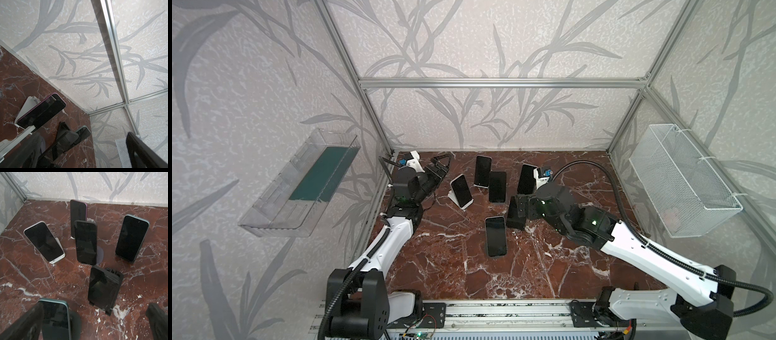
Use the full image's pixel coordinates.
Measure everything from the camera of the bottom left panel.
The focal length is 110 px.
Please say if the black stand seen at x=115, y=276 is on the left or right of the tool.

right

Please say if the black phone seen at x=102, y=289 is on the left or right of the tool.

right

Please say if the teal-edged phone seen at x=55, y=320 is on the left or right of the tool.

left

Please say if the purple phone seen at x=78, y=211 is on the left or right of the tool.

left

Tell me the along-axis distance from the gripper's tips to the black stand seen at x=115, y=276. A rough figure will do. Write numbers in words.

one hundred seventeen millimetres

